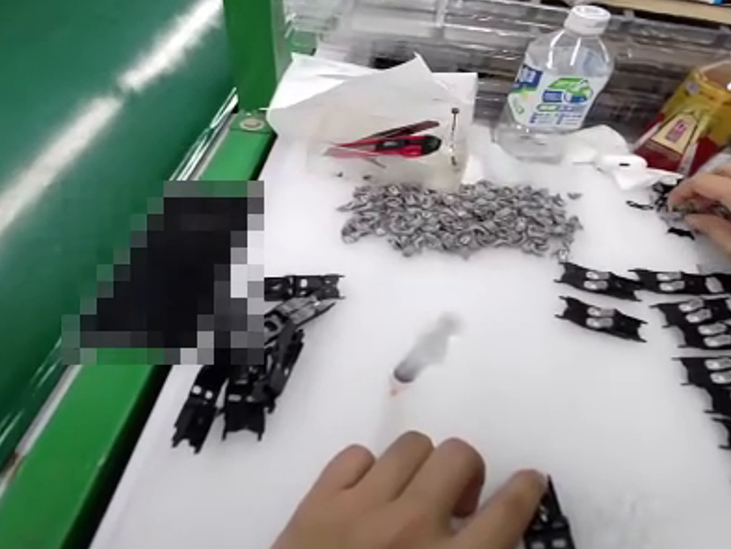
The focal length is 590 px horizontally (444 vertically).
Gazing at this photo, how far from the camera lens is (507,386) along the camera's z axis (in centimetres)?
38.0

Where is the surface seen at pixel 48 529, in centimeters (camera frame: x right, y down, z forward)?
(-14.3, 14.7, 34.3)

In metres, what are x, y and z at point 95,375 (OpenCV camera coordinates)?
(-0.152, 0.069, 0.389)

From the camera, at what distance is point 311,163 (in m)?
0.485

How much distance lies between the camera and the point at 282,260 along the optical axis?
1.379 ft

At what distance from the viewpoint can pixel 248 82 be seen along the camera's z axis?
48.9cm

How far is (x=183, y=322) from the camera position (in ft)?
1.304

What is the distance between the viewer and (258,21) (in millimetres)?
440

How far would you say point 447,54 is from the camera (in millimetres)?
528

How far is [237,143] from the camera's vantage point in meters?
0.523

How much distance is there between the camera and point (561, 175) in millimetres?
499

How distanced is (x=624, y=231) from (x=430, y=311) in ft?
0.622

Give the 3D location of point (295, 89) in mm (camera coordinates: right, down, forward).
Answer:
(-60, -199, 461)
